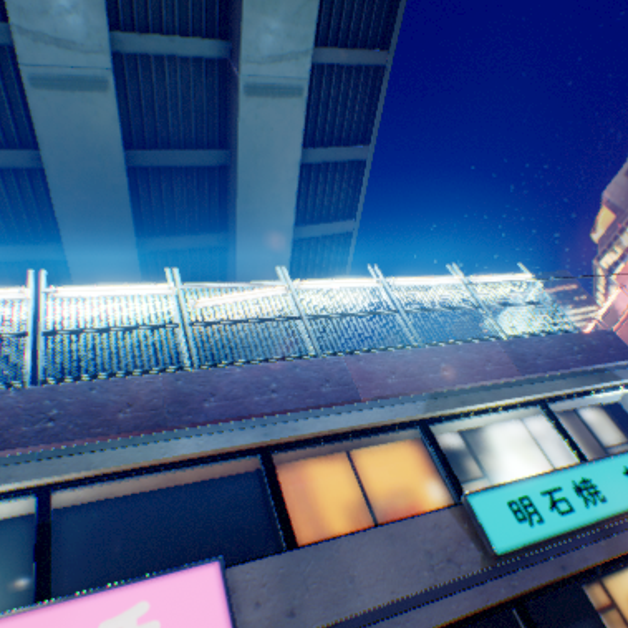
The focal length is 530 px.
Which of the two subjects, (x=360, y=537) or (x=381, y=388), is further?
(x=381, y=388)

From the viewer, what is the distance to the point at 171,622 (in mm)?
5781

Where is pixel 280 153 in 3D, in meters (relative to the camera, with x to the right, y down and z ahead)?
(-0.99, -5.32, 17.83)

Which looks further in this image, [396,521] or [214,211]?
[214,211]

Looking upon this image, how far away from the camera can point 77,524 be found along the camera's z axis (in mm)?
7164

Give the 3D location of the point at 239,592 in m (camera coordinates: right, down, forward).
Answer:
(-0.82, 3.21, 6.25)

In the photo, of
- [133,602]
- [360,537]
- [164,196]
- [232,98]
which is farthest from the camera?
[164,196]

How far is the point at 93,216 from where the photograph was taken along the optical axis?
1757 cm

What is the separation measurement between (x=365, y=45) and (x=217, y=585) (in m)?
17.2

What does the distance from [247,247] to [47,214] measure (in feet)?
21.6

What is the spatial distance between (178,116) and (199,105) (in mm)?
788

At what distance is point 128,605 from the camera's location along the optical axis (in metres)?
5.83

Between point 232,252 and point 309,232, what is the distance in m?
3.34

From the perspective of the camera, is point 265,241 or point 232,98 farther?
point 265,241

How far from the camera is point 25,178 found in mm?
17893

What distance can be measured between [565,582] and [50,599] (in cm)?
651

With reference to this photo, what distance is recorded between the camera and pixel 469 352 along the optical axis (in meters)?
10.2

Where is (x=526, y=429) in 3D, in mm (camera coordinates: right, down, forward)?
(4139, 2249, 9849)

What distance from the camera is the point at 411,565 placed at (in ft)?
22.4

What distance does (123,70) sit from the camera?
16.4 meters

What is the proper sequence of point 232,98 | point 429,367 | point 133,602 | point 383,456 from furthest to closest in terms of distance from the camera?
point 232,98 > point 429,367 > point 383,456 > point 133,602

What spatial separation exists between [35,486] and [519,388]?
25.8 ft

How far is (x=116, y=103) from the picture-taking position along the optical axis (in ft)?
50.6
